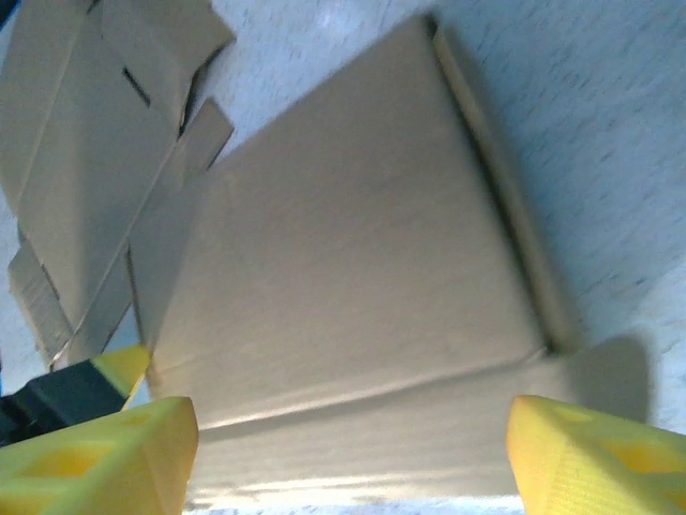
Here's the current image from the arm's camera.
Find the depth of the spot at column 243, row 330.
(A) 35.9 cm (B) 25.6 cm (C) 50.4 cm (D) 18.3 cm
B

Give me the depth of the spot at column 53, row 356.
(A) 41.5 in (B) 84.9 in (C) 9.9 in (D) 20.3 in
D

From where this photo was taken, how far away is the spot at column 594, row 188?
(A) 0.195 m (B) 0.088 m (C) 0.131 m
A

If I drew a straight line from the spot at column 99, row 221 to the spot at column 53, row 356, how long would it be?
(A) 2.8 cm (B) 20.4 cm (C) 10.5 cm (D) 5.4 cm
B

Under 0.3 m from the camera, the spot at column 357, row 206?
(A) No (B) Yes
B

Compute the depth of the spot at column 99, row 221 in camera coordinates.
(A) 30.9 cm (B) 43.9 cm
B

